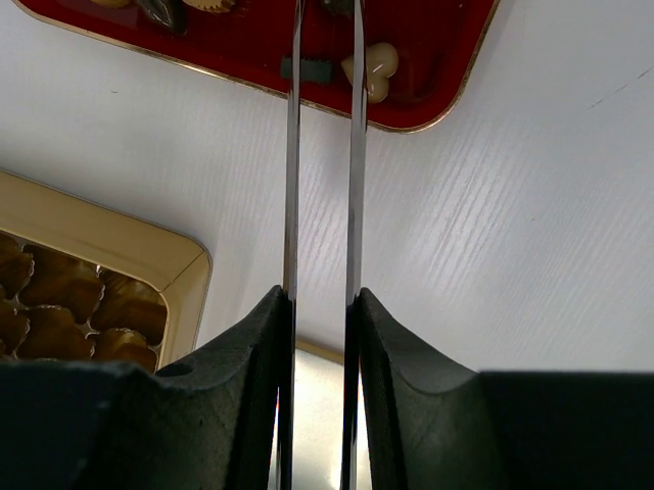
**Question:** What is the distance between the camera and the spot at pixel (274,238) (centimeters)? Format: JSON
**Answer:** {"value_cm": 25.1}

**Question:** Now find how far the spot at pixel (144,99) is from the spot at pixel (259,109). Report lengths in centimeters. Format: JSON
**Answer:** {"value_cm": 6.7}

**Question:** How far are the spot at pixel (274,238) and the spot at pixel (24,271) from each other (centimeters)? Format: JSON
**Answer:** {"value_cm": 15.2}

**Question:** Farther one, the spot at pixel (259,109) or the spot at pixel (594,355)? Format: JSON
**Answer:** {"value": "spot at pixel (594,355)"}

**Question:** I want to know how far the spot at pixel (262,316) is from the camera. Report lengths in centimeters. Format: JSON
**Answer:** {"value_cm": 10.7}

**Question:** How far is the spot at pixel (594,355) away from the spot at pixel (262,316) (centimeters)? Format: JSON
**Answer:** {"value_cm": 24.8}

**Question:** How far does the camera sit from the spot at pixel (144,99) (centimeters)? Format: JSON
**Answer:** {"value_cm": 22.7}

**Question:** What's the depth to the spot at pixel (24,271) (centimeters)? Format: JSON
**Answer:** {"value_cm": 24.0}

